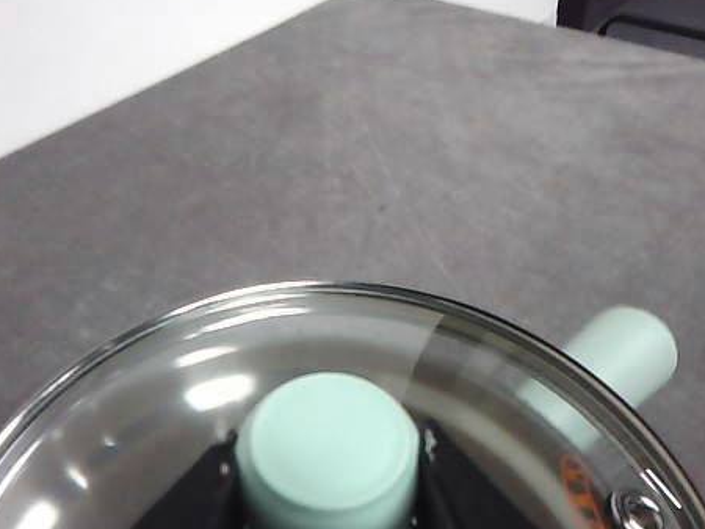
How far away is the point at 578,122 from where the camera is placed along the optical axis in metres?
0.60

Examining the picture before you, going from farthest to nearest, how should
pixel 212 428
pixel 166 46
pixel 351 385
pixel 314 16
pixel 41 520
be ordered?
1. pixel 314 16
2. pixel 166 46
3. pixel 212 428
4. pixel 41 520
5. pixel 351 385

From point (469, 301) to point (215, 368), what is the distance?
0.28 m

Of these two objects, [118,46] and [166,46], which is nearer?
[118,46]

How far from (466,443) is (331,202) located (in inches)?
14.19

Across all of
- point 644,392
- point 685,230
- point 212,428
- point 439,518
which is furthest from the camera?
point 685,230

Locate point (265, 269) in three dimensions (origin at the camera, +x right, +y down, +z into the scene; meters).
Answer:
(-0.057, 0.004, 0.460)

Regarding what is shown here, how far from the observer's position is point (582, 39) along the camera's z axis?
72.7 centimetres

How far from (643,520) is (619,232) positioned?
36.0 cm

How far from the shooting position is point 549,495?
162 millimetres

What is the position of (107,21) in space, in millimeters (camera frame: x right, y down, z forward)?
(-207, -206, 603)

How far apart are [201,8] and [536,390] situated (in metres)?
0.60

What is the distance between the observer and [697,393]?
0.38 metres

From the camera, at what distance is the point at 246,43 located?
0.74 meters

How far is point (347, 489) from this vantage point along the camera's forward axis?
101mm

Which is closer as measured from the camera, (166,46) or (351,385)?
(351,385)

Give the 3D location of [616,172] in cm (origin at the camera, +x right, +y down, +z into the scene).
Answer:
(19.8, -6.9, 54.4)

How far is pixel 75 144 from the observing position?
584 mm

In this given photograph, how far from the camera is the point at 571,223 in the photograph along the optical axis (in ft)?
1.63

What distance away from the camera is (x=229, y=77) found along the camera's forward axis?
676 millimetres

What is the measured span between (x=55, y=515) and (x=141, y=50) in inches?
22.13

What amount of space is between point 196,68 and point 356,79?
6.20 inches

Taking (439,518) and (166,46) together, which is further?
(166,46)
